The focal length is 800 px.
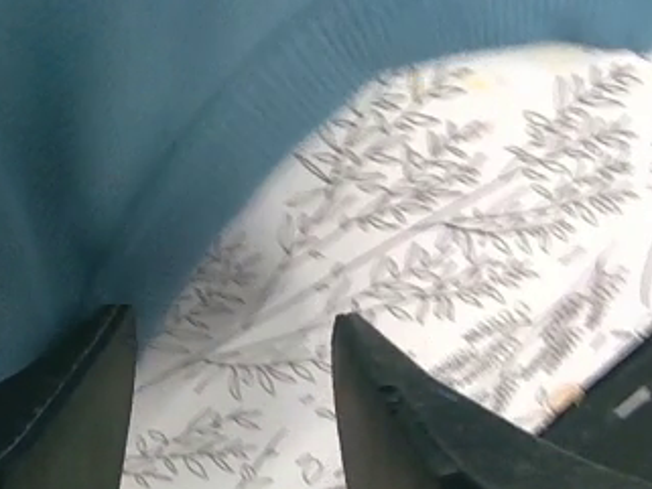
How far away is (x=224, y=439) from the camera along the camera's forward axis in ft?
0.621

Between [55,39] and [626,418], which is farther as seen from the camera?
[626,418]

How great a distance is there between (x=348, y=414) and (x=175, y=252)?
0.045 meters

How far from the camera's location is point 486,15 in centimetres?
14.0

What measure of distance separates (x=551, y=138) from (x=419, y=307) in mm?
47

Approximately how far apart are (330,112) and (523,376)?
10.7 cm

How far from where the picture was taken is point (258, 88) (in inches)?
5.26

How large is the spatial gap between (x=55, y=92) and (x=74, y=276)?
3.7 centimetres

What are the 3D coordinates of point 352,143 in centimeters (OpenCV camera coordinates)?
(0.5, -1.9, 15.1)

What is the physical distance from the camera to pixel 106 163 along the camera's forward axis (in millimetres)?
133

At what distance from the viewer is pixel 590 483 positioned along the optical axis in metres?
0.072

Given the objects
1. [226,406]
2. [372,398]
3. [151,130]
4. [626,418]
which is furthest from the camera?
[626,418]

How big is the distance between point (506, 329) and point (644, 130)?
0.186 ft

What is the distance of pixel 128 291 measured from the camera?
0.150m

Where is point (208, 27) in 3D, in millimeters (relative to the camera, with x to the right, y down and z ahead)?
(-19, -35, 125)

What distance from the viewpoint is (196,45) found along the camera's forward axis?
0.415 feet

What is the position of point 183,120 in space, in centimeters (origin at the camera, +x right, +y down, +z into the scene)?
(-2.4, -2.1, 13.4)

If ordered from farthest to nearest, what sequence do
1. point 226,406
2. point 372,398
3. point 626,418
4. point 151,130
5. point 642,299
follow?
point 626,418 → point 642,299 → point 226,406 → point 151,130 → point 372,398

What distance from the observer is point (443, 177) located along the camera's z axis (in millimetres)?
164

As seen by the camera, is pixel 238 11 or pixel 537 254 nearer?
pixel 238 11

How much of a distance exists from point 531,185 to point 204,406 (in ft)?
0.285

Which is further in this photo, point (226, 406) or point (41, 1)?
point (226, 406)

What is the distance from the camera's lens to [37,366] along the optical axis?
0.107 meters
